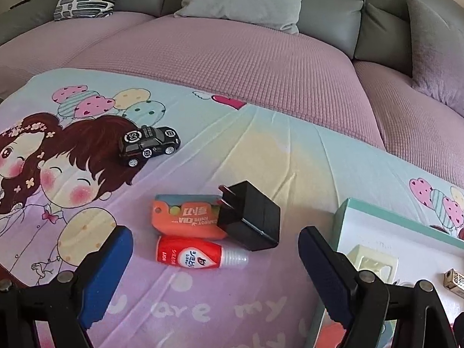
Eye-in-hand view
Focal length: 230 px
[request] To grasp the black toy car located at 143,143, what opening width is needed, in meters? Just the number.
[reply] 0.036
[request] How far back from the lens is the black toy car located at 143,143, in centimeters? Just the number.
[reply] 24.0
